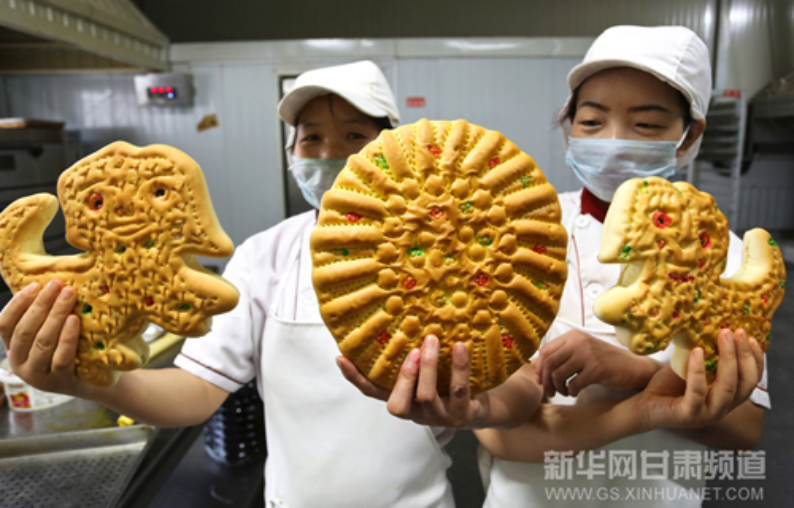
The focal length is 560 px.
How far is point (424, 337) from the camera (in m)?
0.716
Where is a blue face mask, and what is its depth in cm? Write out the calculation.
Position in the image: (618, 162)
Opposite edges: (569, 165), (675, 157)
Apparent span = sqrt((675 - 569)^2 + (165 - 157)^2) = 106 px
Real span: about 17.6 cm
Depth = focal length * real span / apparent span = 560 * 17.6 / 106 = 93.0 cm
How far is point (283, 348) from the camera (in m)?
1.052
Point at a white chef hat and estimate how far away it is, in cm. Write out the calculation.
Position in the image: (656, 61)
Opposite edges: (588, 50), (710, 78)
Apparent span = sqrt((710 - 588)^2 + (78 - 50)^2) = 125 px
Real span: about 20.2 cm
Depth = focal length * real span / apparent span = 560 * 20.2 / 125 = 90.5 cm
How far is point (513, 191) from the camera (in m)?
0.741
